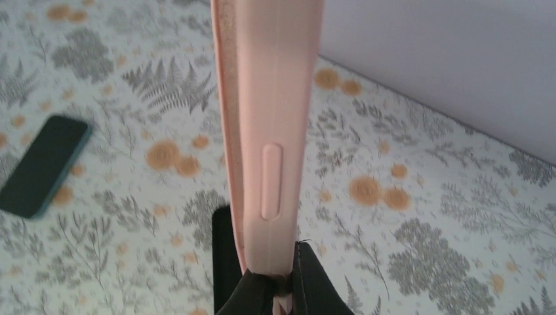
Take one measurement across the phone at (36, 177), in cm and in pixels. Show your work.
Actual size ~ 14.5 cm
Edge pixels: (14, 214), (72, 119)
Size in pixels = sqrt((72 - 14)**2 + (214 - 119)**2) = 111 px
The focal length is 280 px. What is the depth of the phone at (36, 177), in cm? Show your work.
Distance from the camera = focal length * actual size / size in pixels = 280 * 14.5 / 111 = 36.6 cm
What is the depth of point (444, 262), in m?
0.331
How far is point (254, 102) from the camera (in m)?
0.049
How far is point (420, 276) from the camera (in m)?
0.326
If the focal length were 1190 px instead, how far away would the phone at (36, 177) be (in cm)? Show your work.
Distance from the camera = focal length * actual size / size in pixels = 1190 * 14.5 / 111 = 155.5 cm
